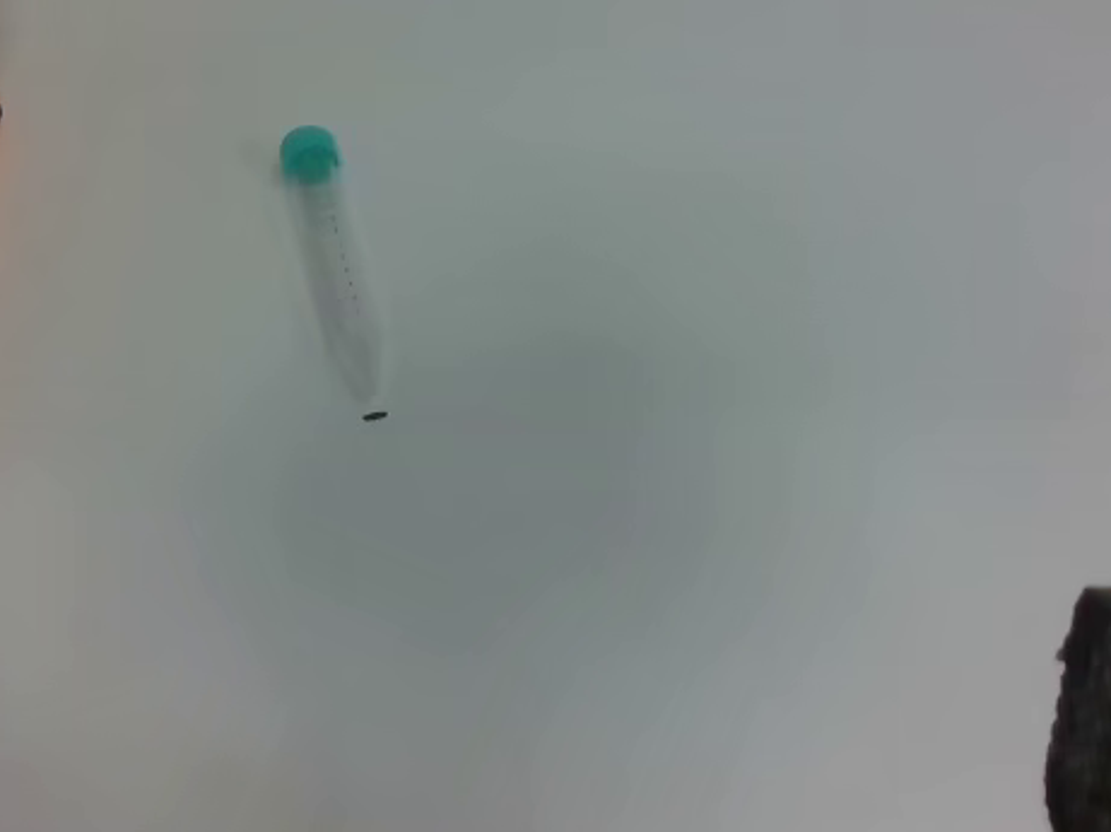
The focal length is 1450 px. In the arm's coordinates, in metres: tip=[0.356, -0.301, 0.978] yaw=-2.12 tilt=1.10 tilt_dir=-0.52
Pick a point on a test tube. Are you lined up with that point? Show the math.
Test tube: pixel (336, 278)
Where the gripper would land if it went straight down: below the picture
Gap right in the picture ≈ -0.058 m
Gap up in the picture ≈ 0.285 m
Picture right, in the arm's axes = (cos(yaw), sin(yaw)) = (cos(-2.12), sin(-2.12)) = (-0.522, -0.853)
Picture up, in the arm's axes = (-sin(yaw), cos(yaw)) = (0.853, -0.522)
Move = gap right × picture right + gap up × picture up = -0.058 × (-0.522, -0.853) + 0.285 × (0.853, -0.522) = (0.273, -0.099) m
Target = tip + move = (0.356, -0.301) + (0.273, -0.099) = (0.629, -0.400) m
Distance to move = √(0.273² + (-0.099)²) = 0.290 m
Lined up (within 0.02 m)? 0.290 ≥ 0.02, so no
